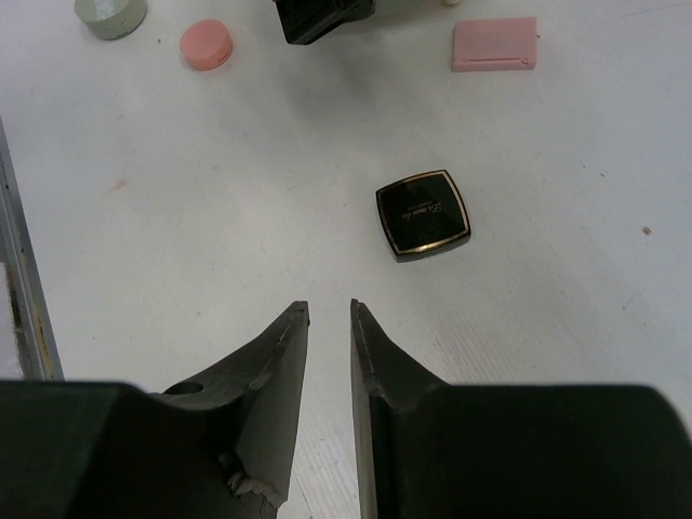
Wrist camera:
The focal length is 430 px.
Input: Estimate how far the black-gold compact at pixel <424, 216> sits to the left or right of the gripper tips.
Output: Right 0.067 metres
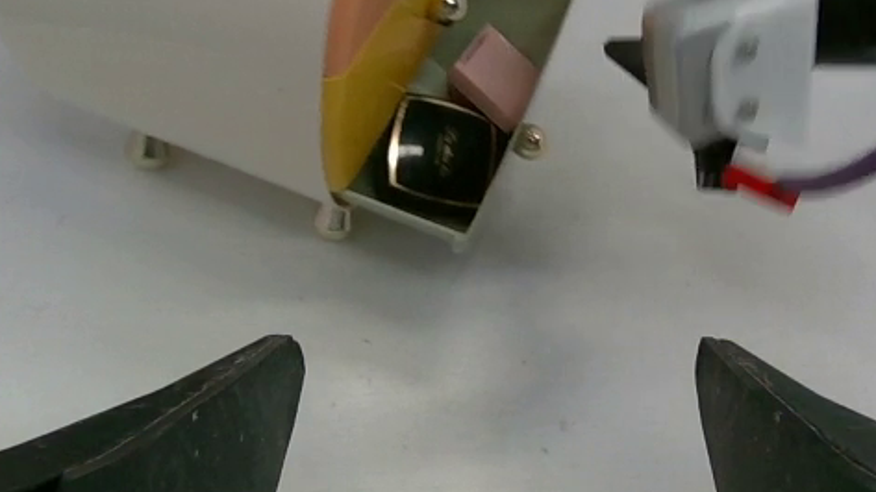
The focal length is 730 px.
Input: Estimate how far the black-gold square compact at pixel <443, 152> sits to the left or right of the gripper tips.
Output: Left 0.041 metres
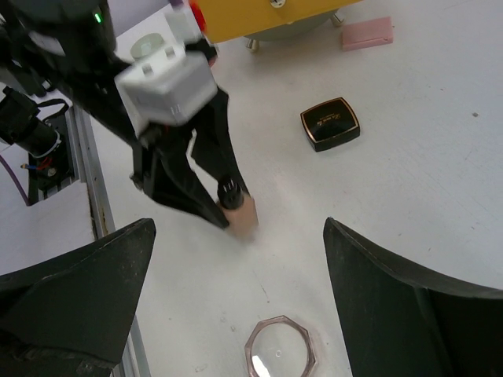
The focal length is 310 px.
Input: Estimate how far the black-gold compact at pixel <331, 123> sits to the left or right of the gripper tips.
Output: Right 0.109 metres
